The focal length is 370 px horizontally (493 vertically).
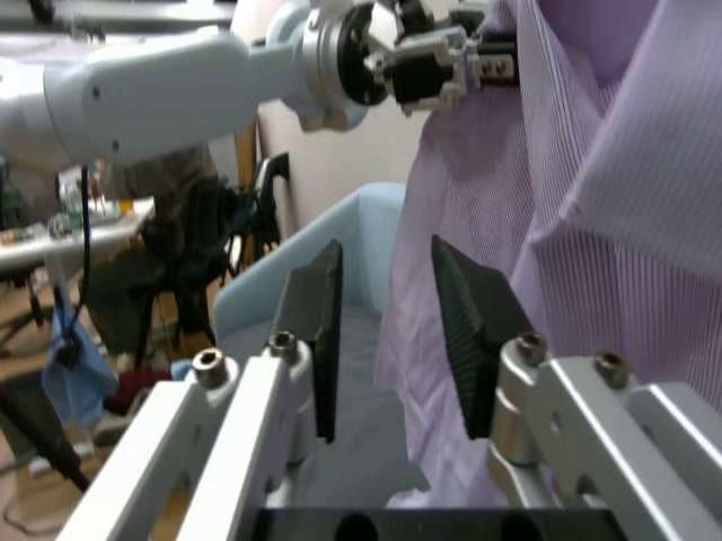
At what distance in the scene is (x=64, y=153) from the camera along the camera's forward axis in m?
0.406

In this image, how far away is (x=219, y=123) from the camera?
16.85 inches

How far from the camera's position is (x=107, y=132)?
40.0 cm

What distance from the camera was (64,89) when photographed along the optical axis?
379 millimetres

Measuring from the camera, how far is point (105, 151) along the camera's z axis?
407mm

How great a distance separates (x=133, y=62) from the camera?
0.397m
